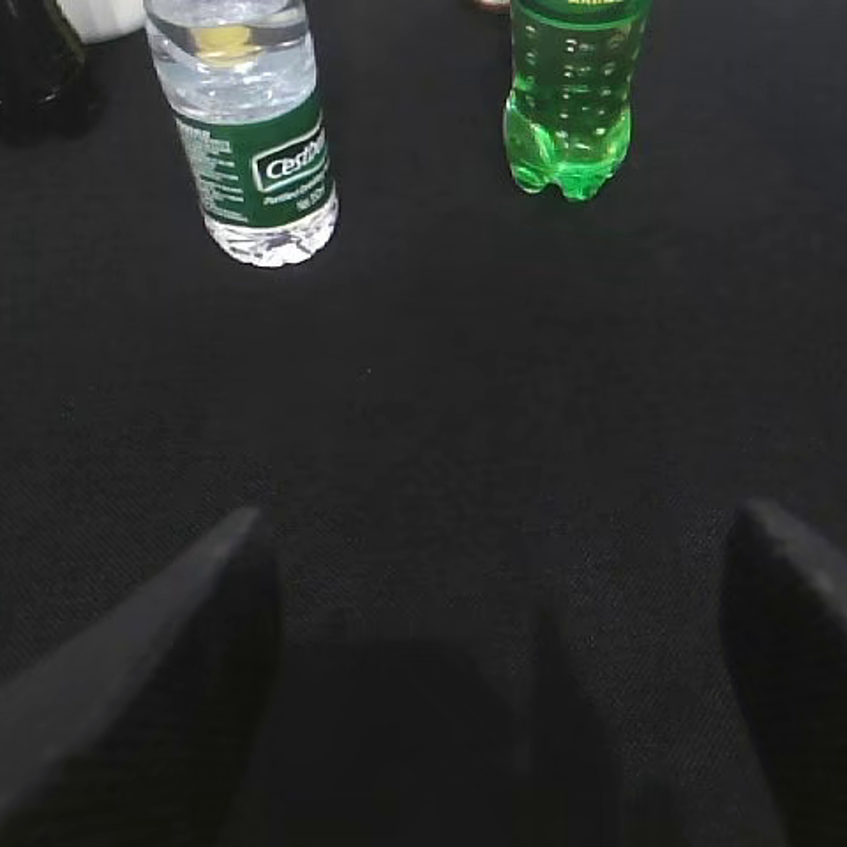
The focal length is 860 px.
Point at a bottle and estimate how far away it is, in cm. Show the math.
Pixel: (235, 60)
Endpoints: (181, 138), (319, 116)
Size in pixels = sqrt((319 - 181)^2 + (138 - 116)^2) = 140 px
Real size ≈ 5.0 cm
Distance = focal length * real size / size in pixels = 860 * 5.0 / 140 = 30.7 cm
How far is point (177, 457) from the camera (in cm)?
31.2
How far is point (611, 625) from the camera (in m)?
0.280
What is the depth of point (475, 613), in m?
0.280
